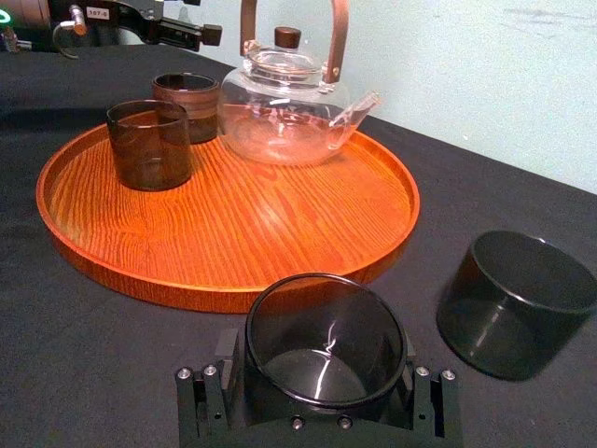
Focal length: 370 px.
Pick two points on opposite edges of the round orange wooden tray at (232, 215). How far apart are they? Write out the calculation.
Physical size ~ 27.4 cm
Edge pixels: (40, 215), (414, 226)
Apparent size = sqrt((414 - 40)**2 + (226 - 215)**2) = 374 px
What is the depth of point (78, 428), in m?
0.16
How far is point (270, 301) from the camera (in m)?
0.18
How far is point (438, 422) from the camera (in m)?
0.14
